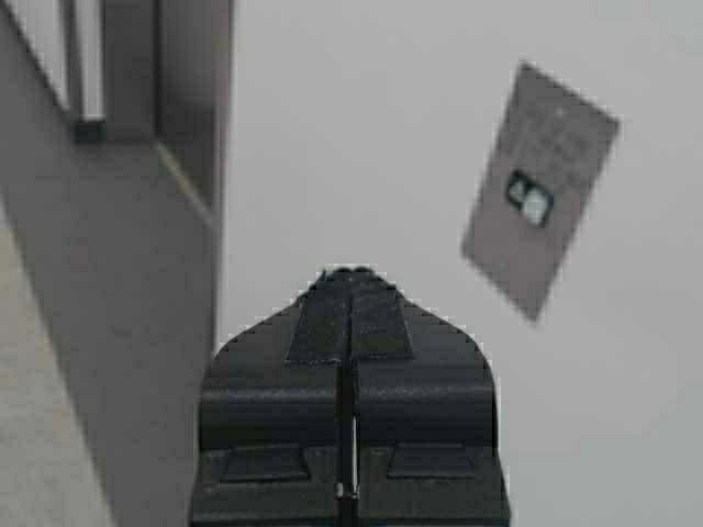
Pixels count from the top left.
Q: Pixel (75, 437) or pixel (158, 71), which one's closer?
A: pixel (75, 437)
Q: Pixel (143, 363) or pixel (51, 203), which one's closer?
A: pixel (143, 363)
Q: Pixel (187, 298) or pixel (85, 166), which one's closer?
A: pixel (187, 298)
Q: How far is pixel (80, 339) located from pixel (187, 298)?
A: 0.8 ft
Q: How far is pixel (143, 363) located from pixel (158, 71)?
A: 2.7 ft
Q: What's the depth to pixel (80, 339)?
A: 4.8 ft
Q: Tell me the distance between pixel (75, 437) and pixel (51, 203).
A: 2.5 ft
